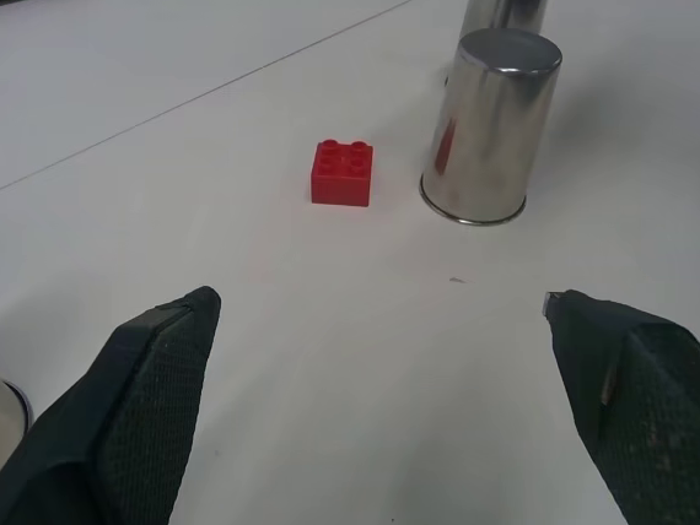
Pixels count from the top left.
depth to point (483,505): 15.2 centimeters
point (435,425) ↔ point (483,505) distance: 3.0 centimeters
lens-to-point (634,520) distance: 7.3 centimeters
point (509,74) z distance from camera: 21.5 centimeters
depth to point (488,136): 23.3 centimeters
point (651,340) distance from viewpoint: 7.1 centimeters
